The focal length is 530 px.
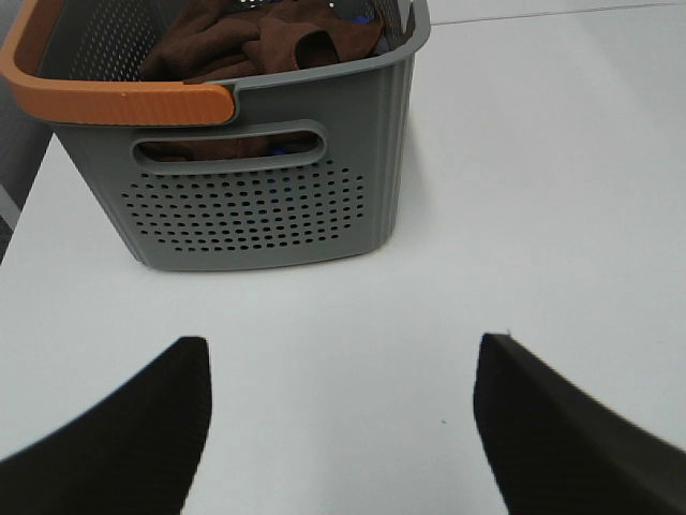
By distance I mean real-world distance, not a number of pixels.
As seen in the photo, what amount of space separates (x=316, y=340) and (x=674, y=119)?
44.5 cm

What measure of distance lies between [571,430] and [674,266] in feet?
1.409

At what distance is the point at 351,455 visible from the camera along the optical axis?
35.0 centimetres

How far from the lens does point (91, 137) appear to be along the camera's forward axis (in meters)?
0.327

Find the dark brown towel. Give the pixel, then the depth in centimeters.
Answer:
(264, 42), 40.6 centimeters

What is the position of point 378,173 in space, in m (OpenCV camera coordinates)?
(0.027, -0.044, 0.378)

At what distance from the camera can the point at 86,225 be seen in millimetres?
492

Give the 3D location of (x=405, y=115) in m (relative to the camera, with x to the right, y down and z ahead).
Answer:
(0.045, -0.082, 0.365)

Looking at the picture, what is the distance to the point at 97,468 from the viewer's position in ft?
0.226

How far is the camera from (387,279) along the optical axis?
17.29 inches

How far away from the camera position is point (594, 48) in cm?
64.8

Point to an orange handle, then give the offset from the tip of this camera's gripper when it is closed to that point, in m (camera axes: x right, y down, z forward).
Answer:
(118,103), offset (-0.125, -0.105, 0.178)

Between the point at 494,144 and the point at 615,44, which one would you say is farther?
the point at 615,44

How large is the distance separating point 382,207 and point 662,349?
9.03 inches

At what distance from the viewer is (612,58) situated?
2.077 feet

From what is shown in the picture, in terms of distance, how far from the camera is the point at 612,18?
693 millimetres

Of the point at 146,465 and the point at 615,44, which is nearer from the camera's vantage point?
the point at 146,465

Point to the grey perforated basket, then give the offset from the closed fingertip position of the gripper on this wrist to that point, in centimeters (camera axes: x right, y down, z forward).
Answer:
(256, 205), offset (-6.0, -5.2, 25.9)

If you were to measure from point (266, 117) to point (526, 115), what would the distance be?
1.172ft

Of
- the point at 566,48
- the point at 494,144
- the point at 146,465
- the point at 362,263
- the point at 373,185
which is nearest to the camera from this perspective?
the point at 146,465
